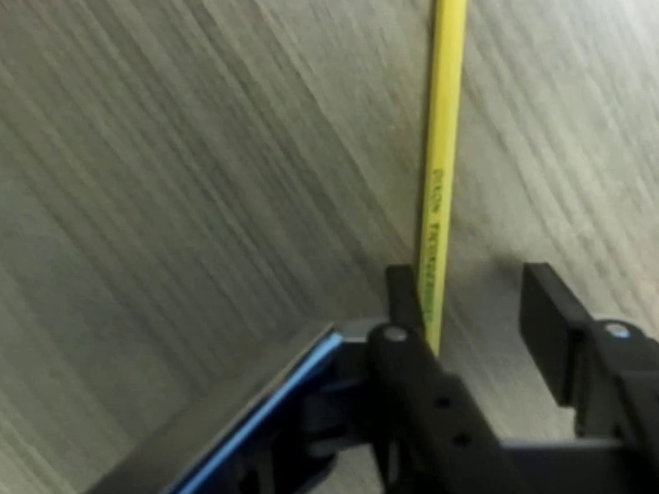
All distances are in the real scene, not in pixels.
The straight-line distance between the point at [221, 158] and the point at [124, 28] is four centimetres.
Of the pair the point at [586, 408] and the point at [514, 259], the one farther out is the point at [514, 259].
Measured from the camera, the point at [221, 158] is eighteen centimetres away.
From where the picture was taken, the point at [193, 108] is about eighteen centimetres away.
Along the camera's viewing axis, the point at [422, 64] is seventeen centimetres out.
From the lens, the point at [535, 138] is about seventeen centimetres away.
